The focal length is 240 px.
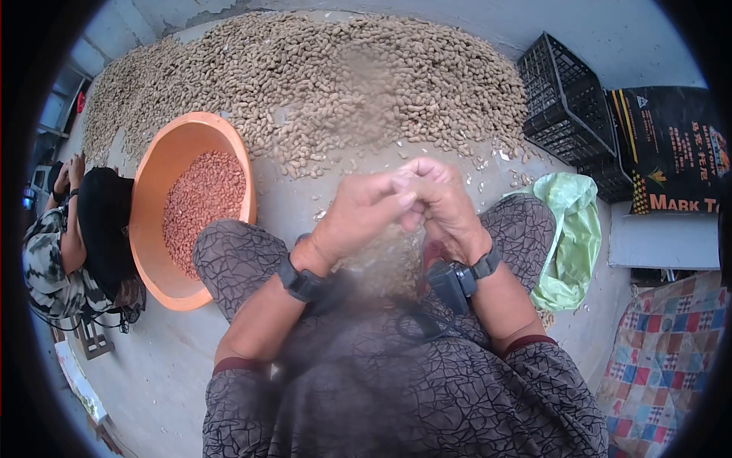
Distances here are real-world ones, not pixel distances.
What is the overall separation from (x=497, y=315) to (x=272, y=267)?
11.95 inches

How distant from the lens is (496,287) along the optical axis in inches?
10.69

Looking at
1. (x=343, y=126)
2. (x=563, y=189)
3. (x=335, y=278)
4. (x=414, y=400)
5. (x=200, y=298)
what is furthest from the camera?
(x=343, y=126)

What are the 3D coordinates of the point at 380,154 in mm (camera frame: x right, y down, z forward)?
(-1, -228, 660)

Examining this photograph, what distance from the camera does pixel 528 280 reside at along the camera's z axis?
30.9cm

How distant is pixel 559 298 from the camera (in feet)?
1.613

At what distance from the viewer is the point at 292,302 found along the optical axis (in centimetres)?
22.8

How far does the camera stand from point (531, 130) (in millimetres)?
658

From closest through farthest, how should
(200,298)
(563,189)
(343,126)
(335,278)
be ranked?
(335,278) → (200,298) → (563,189) → (343,126)

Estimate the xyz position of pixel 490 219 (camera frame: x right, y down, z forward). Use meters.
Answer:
(0.174, -0.022, 0.345)

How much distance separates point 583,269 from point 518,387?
588 mm

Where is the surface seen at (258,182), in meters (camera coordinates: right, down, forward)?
(-0.358, -0.148, 0.613)

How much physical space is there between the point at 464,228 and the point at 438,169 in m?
0.071

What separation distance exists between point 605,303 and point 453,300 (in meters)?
1.086

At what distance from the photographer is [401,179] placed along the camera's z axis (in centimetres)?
23.1

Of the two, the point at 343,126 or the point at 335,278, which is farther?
the point at 343,126

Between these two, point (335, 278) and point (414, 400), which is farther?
point (335, 278)

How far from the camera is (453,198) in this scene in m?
0.225

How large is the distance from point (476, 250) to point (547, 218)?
0.151 metres

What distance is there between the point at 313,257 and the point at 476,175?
2.082 ft

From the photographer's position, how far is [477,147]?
0.697m

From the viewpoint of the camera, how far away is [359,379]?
228mm
